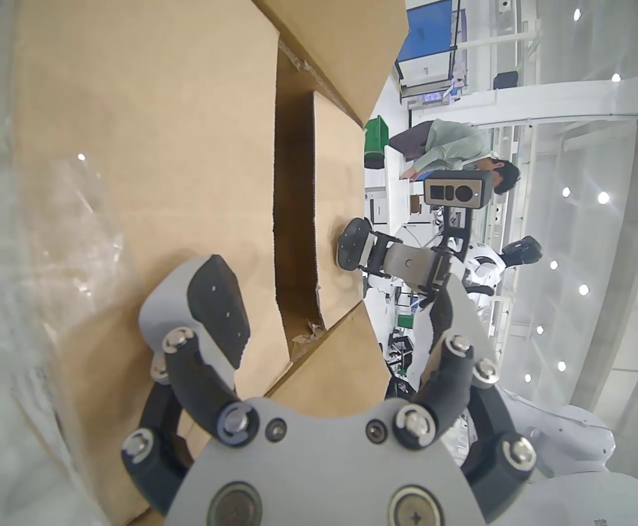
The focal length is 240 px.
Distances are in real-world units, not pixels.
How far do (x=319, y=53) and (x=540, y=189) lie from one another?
6884mm

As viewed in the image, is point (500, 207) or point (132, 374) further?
point (500, 207)

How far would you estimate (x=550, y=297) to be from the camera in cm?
528.9

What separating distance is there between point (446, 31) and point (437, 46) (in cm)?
29.8

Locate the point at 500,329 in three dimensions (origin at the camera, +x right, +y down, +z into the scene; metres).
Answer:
(4.541, 1.756, 6.075)

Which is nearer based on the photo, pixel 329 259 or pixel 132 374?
pixel 132 374

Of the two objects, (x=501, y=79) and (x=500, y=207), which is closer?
(x=501, y=79)

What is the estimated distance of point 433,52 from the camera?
3.27 m

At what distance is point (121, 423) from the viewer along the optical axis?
0.08 metres

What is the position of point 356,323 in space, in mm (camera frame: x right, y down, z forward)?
(37, 74, 291)

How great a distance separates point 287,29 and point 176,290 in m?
0.17

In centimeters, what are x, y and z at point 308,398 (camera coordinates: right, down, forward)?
(-1.3, 10.2, 17.6)

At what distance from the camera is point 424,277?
242 millimetres

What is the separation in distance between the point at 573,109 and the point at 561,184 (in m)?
1.76

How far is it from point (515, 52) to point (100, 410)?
668.6 cm

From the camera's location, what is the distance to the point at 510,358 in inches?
225.49

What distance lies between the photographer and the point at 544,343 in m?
5.37

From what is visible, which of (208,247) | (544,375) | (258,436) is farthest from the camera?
(544,375)

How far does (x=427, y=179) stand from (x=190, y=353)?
11.07 inches

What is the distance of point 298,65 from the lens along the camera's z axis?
173mm

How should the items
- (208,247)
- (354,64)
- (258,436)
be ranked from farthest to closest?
(354,64) → (208,247) → (258,436)

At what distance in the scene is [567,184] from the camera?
4.66 m

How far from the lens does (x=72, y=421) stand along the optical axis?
0.221 ft
